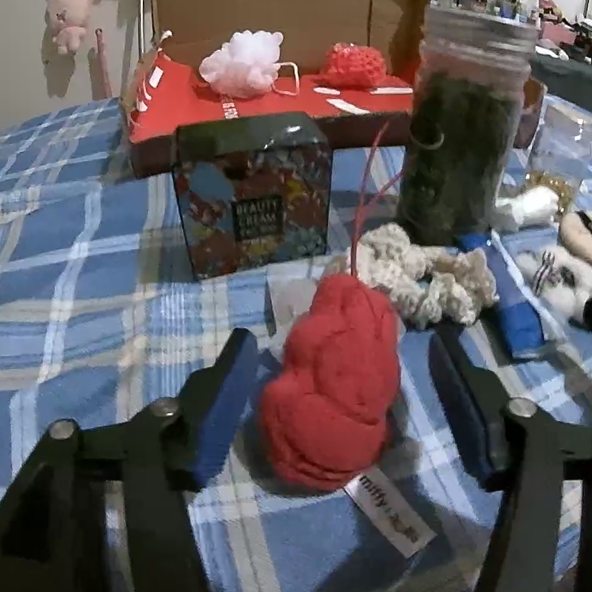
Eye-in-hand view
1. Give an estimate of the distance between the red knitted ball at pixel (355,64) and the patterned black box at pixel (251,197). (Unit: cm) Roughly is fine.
around 33cm
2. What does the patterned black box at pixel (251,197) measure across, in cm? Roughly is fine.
around 7cm
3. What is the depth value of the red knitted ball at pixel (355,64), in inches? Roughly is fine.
around 16in
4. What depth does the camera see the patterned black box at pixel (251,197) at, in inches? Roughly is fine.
around 6in
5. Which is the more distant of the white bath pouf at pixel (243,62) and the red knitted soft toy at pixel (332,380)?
the white bath pouf
